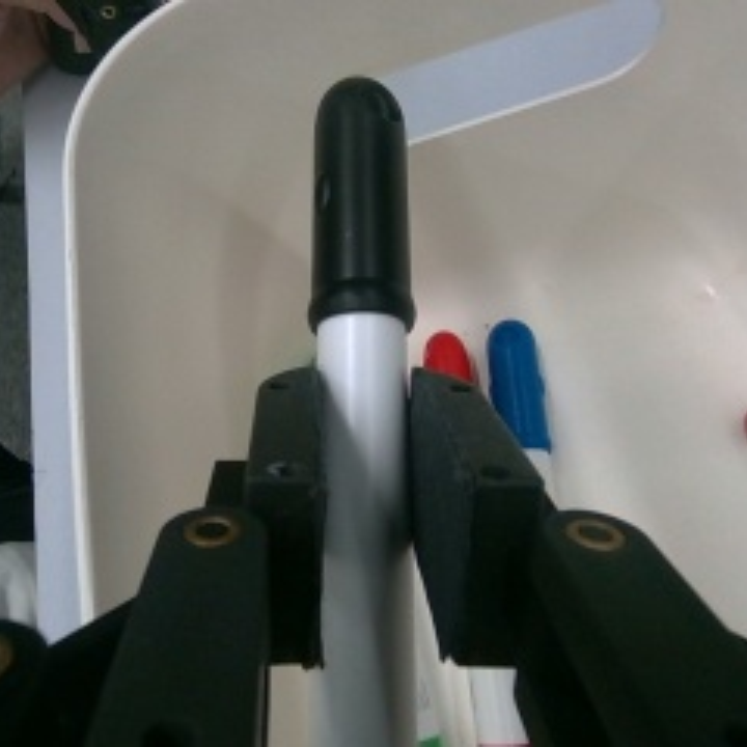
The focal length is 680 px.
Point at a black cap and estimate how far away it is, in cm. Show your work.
Pixel: (359, 200)
Edges: (315, 205), (406, 205)
Apparent size = 406 - 315 = 91 px
Real size ≈ 1.5 cm
Depth = focal length × real size / apparent size = 680 × 1.5 / 91 = 11.2 cm
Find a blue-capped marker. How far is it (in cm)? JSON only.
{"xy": [518, 381], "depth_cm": 21.9}
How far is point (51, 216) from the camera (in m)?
0.316
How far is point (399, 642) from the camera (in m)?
0.088
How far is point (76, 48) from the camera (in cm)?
32.0
